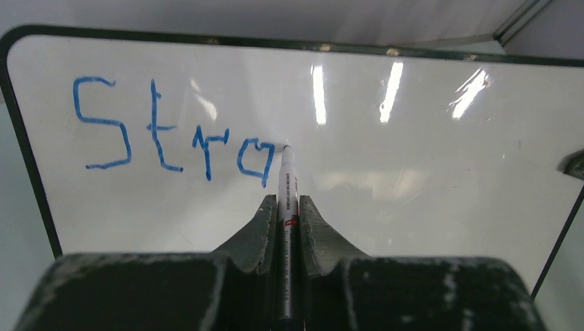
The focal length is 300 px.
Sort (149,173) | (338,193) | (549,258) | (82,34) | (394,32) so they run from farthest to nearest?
(394,32) > (549,258) > (338,193) > (149,173) > (82,34)

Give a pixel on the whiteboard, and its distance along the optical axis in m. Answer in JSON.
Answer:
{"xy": [413, 173], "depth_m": 0.224}

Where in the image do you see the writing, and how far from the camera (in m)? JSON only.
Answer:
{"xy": [162, 127], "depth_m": 0.187}

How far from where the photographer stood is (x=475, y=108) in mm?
211

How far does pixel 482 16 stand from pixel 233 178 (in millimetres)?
636

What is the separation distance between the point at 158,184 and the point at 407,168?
0.179 m

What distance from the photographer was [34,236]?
1.044ft

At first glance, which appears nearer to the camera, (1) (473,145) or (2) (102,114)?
(2) (102,114)

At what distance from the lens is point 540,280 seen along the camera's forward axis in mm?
287

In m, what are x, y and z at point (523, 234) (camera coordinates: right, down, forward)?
(0.206, 0.062, 0.262)

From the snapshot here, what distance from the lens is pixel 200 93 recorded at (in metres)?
0.182

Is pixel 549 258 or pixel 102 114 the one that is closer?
pixel 102 114

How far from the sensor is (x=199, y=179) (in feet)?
0.669

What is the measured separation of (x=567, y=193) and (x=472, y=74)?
0.152 meters

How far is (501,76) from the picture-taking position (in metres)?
0.205

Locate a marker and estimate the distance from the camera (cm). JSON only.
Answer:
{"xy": [286, 186], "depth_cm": 15.1}

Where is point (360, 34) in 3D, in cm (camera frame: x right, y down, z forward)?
(11.6, -22.9, 51.7)

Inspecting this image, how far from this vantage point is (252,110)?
0.190 meters

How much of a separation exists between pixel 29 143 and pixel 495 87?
309mm

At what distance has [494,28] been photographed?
0.634 m
